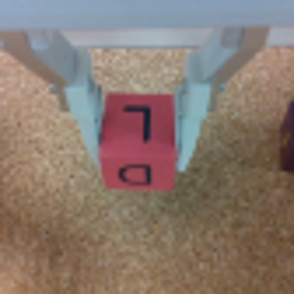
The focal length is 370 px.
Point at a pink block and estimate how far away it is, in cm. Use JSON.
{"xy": [138, 152], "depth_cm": 17.6}
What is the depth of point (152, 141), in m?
0.18
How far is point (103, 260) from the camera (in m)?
0.24
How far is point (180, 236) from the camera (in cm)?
23.6
